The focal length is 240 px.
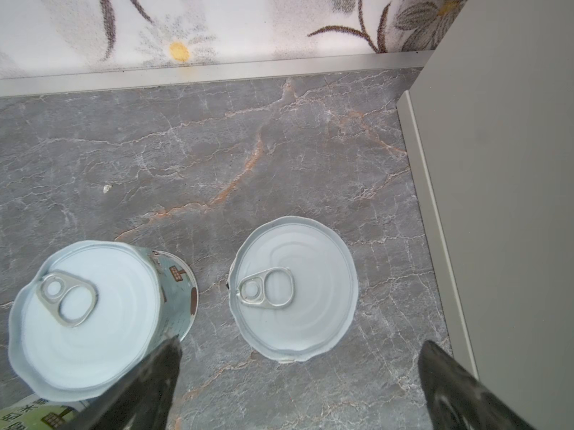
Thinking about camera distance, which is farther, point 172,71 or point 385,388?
point 172,71

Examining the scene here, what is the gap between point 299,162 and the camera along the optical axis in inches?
8.76

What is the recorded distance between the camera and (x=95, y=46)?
0.798 feet

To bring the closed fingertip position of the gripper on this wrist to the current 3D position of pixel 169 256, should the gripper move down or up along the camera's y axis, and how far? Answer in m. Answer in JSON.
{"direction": "up", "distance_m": 0.020}

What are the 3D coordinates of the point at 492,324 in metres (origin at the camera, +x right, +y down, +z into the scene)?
(0.133, 0.066, 0.150)

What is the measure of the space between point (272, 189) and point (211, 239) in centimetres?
6.5

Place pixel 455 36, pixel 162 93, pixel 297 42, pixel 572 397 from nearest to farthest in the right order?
pixel 572 397 → pixel 455 36 → pixel 162 93 → pixel 297 42

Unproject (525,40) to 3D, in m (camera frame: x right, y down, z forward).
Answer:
(0.122, -0.084, 0.116)

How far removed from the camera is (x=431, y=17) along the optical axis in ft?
0.831

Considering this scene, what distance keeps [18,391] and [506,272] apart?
1.074 feet

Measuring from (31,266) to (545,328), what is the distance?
13.44 inches

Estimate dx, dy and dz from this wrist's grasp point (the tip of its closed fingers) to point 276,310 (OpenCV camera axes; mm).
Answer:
(-10, 0, 42)

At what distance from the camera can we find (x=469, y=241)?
0.538ft

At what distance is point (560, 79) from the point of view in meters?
0.102

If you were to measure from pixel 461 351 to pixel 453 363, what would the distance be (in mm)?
138

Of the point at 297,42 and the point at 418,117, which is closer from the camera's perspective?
the point at 418,117

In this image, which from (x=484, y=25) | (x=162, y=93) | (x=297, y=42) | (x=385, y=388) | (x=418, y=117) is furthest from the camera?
(x=297, y=42)

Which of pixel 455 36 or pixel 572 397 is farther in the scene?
pixel 455 36

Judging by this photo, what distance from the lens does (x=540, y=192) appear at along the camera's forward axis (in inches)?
4.52

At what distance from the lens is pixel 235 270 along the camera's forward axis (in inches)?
5.52

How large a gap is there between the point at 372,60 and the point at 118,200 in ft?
0.962

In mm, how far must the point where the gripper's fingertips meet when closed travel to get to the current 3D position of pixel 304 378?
109

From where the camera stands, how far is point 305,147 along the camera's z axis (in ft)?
0.742

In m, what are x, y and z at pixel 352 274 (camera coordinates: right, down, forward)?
(0.038, 0.032, 0.139)

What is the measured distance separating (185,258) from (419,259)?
19.7 centimetres

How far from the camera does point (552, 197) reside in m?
0.110

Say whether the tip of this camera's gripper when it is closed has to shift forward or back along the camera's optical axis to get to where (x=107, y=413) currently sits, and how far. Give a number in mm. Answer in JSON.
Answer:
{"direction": "back", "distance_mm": 31}
